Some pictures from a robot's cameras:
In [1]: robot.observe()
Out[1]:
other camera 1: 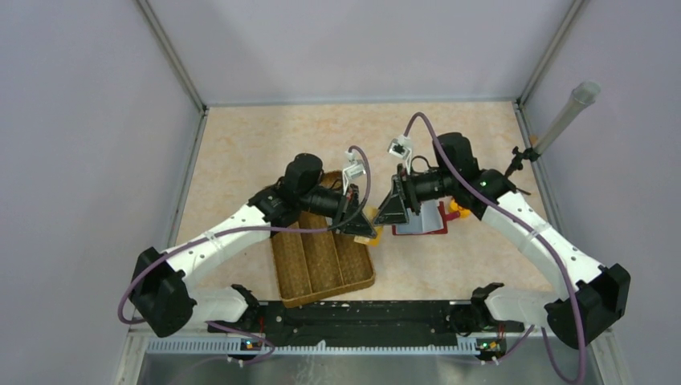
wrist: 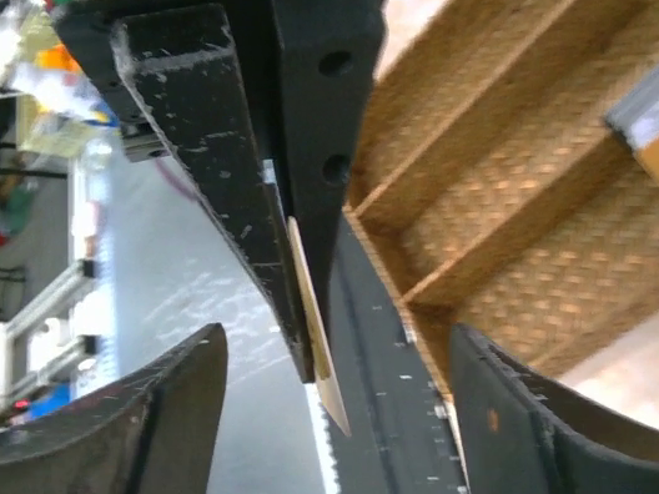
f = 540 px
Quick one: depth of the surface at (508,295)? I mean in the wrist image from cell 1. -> The surface at (508,295) is at a depth of 38.2 cm.
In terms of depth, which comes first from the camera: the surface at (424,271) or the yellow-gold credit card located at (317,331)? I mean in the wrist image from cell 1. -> For the surface at (424,271) versus the yellow-gold credit card located at (317,331), closer to the camera is the yellow-gold credit card located at (317,331).
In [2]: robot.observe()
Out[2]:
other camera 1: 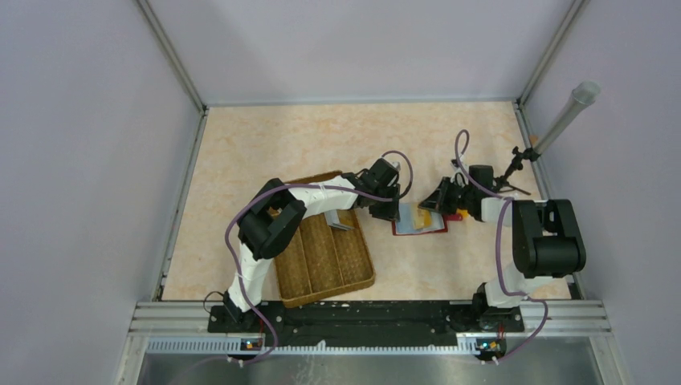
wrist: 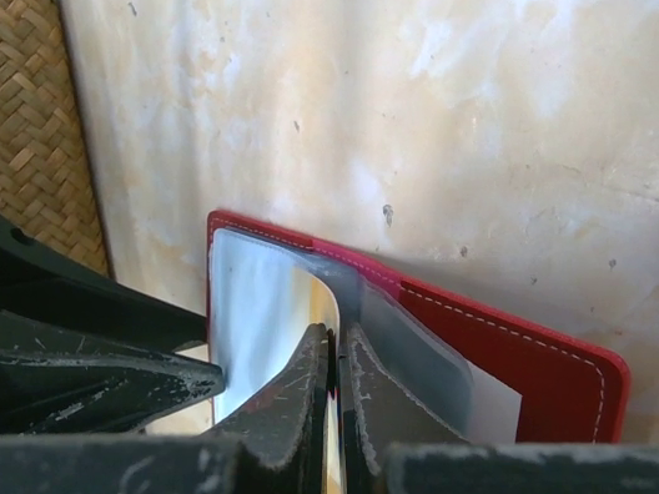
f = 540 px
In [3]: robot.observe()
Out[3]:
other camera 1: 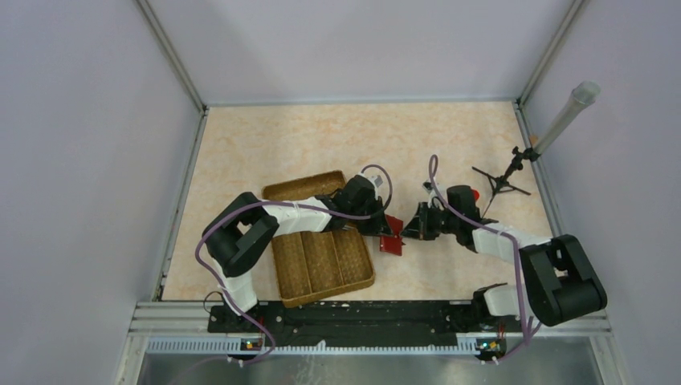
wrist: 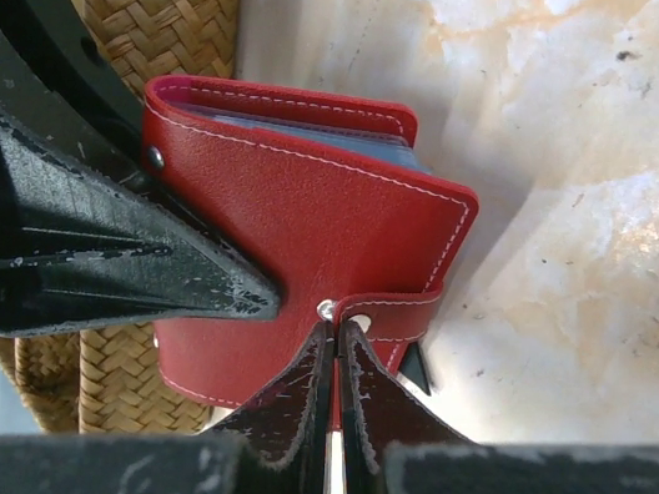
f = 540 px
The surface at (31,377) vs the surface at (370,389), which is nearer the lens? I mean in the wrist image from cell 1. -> Weighing the surface at (31,377) against the surface at (370,389) for camera distance, the nearer is the surface at (370,389).
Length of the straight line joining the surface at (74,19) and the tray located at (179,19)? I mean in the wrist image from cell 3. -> Between the surface at (74,19) and the tray located at (179,19), the distance is 5.9 cm.
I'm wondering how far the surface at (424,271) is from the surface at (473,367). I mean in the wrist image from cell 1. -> The Euclidean distance from the surface at (473,367) to the surface at (424,271) measures 31.8 cm.
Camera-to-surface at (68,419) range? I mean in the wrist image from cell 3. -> The camera sees the surface at (68,419) at a depth of 26.9 cm.
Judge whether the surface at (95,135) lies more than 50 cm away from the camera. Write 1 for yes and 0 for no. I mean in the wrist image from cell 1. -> 1
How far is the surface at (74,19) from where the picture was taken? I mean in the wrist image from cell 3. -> From the lens, the surface at (74,19) is about 14.2 cm away.
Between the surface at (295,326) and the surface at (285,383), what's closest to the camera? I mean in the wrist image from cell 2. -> Checking the surface at (295,326) against the surface at (285,383), the one with less depth is the surface at (285,383).
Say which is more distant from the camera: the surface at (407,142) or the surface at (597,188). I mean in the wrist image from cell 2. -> Between the surface at (407,142) and the surface at (597,188), the one lying at greater depth is the surface at (407,142).
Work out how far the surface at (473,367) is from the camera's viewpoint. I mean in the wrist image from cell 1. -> Judging by eye, the surface at (473,367) is 11.9 cm from the camera.
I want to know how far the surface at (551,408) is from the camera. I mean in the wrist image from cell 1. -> From where the picture was taken, the surface at (551,408) is about 8.5 cm away.
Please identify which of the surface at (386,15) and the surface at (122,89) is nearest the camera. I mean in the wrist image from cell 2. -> Measured from the camera, the closer of the surface at (386,15) and the surface at (122,89) is the surface at (386,15).
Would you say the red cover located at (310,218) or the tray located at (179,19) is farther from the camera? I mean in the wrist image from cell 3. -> Checking the red cover located at (310,218) against the tray located at (179,19), the farther from the camera turns out to be the tray.
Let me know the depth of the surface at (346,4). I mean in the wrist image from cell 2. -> The surface at (346,4) sits 14.9 cm from the camera.
